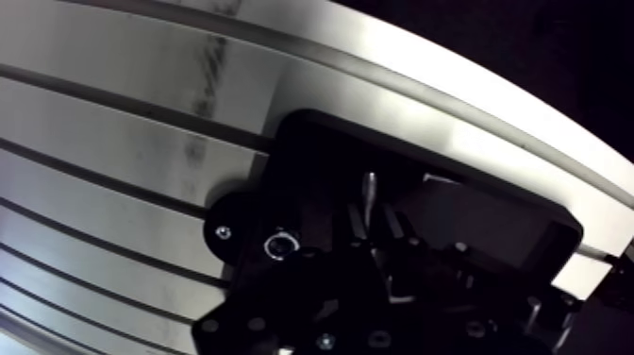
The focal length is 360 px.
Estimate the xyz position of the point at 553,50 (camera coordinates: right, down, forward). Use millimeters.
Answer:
(803, -420, 904)

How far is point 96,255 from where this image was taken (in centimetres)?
21.3

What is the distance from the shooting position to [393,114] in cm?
16.6

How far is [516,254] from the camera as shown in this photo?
0.20 metres

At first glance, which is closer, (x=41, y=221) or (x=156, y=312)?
(x=41, y=221)

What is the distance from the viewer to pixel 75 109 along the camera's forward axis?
0.17 meters

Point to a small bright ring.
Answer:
(280, 246)

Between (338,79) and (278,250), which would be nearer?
(338,79)

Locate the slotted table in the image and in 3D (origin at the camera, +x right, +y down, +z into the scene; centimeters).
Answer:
(112, 123), at (-9.9, -3.0, 16.8)

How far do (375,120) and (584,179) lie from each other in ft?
0.50

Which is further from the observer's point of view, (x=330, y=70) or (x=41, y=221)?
(x=41, y=221)

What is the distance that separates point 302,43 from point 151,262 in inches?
6.40

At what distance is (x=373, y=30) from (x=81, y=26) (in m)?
0.14

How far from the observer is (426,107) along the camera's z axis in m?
0.16

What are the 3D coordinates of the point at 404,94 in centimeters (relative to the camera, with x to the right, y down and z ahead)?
(4.7, -4.0, 16.2)

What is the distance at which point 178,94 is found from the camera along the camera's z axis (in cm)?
16.2

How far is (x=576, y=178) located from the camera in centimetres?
18.0

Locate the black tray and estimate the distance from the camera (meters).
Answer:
(509,227), 0.191 meters

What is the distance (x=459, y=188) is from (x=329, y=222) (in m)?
0.07

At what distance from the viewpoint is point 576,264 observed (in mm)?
215
